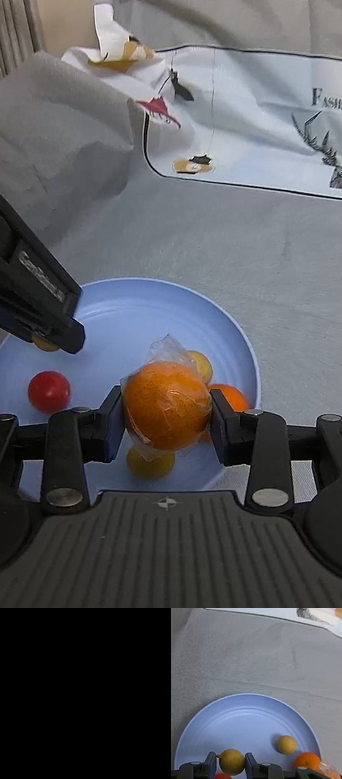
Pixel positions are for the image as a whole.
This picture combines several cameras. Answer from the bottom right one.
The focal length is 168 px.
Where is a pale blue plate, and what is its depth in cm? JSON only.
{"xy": [240, 714], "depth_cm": 22.9}
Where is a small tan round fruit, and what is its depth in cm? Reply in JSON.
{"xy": [232, 762], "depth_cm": 12.9}
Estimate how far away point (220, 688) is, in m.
0.252
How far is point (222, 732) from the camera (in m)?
0.219
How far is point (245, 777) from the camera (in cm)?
20.3
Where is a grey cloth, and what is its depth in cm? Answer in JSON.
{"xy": [258, 660], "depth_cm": 28.5}
